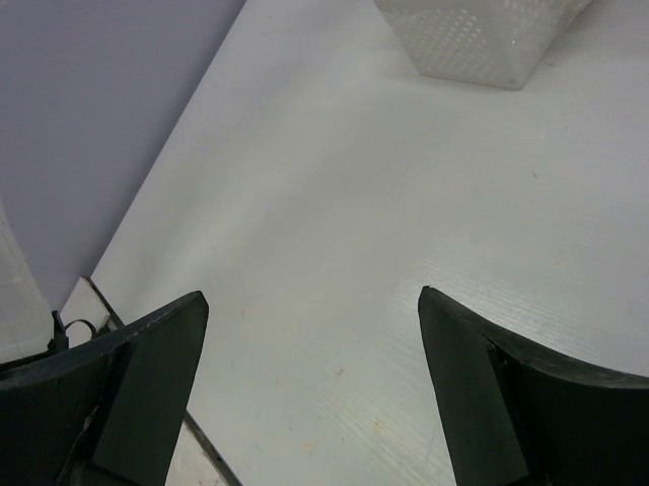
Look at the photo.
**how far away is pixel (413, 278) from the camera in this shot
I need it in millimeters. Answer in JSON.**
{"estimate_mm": 338}

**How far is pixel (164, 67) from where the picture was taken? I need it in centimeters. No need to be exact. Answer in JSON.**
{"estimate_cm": 75}

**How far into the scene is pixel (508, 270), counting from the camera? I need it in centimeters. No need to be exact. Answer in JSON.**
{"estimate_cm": 29}

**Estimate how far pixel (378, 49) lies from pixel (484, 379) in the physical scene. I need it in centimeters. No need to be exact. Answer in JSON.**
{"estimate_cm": 48}

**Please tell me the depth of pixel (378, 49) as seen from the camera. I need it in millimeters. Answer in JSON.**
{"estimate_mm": 481}

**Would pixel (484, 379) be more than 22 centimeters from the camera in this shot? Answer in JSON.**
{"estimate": false}

